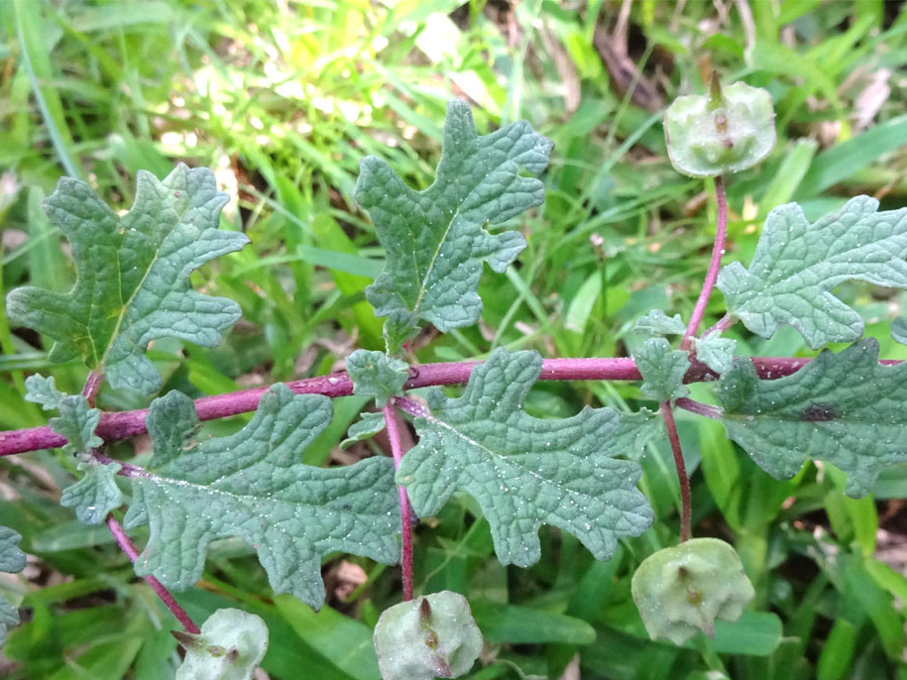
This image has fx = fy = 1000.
The whitish seed capsule at (691, 589) measures 11 millimeters across.
The estimated distance from the lobed leaf at (851, 417) to the whitish seed capsule at (691, 589) is 25 millimeters.
